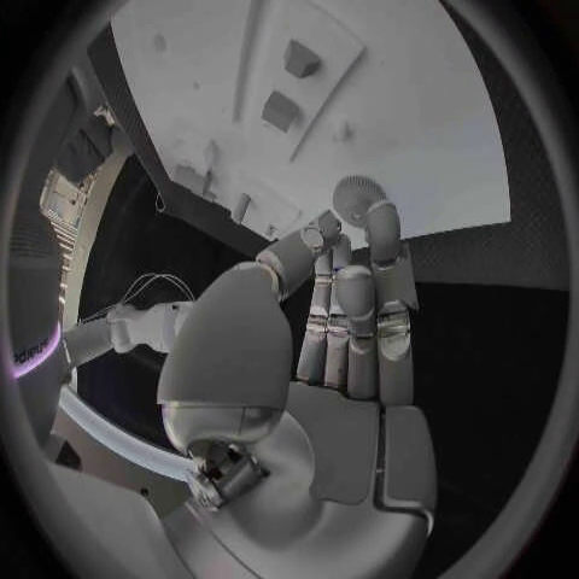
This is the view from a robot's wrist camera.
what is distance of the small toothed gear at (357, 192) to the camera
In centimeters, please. around 14.2 cm
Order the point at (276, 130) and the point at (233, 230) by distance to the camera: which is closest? the point at (276, 130)
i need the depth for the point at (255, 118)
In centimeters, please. around 11.3 cm
